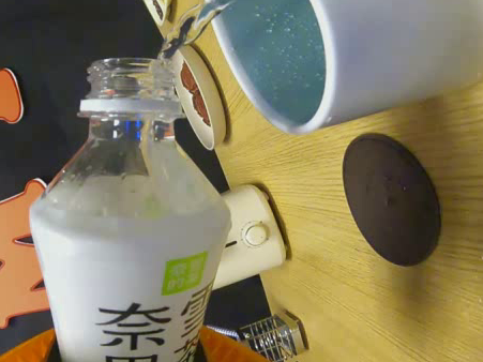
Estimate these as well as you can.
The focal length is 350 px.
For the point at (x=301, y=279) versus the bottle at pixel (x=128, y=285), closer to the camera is the bottle at pixel (x=128, y=285).
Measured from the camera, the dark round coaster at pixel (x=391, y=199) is 22 cm away.
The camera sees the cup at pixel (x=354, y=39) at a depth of 7 cm.
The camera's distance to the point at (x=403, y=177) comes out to 20 cm.
